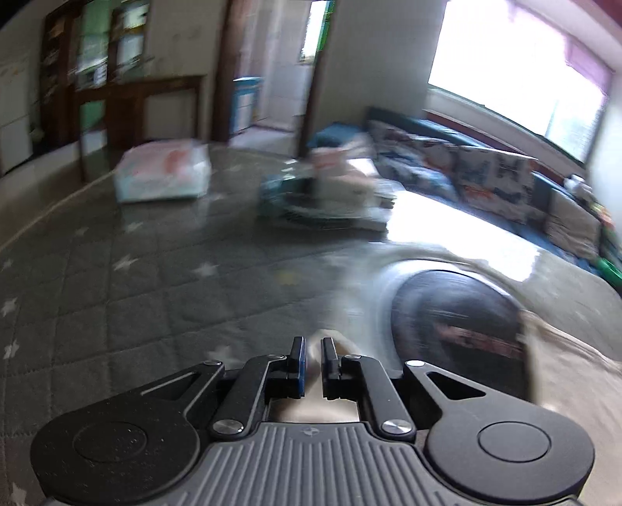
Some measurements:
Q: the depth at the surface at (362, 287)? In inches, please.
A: 11 in
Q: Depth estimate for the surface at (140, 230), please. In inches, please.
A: 11 in
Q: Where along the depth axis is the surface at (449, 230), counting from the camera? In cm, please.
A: 43 cm
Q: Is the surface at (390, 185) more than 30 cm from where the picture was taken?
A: yes
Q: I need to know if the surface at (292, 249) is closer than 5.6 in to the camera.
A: no
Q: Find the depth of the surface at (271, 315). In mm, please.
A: 236 mm
